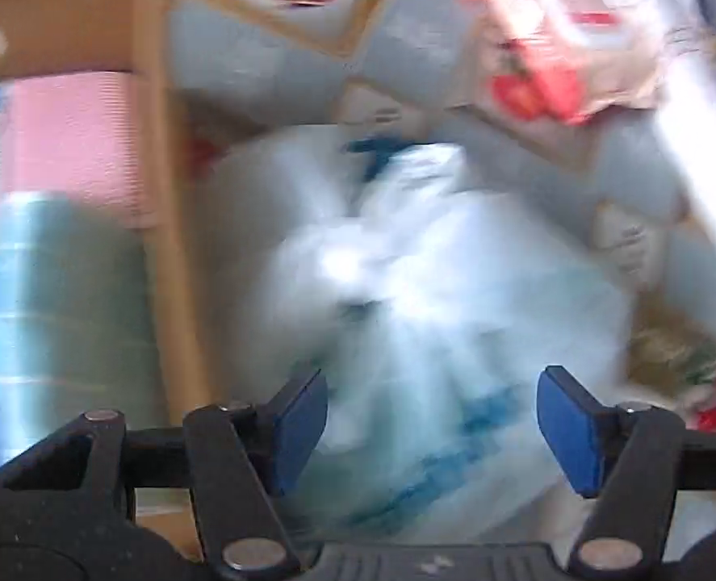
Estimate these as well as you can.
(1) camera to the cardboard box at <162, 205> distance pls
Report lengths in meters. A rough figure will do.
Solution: The camera is 0.21 m from the cardboard box at <162, 205>.
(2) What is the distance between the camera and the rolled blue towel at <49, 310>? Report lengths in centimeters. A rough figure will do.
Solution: Approximately 23 cm.
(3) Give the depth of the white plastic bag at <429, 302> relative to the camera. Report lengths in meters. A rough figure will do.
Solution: That's 0.24 m.
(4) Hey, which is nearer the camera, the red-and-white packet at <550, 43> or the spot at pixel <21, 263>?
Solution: The spot at pixel <21, 263> is the nearer one.
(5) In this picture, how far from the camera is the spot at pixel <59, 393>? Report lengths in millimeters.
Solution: Maybe 225 mm.
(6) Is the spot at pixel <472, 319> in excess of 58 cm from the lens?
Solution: no
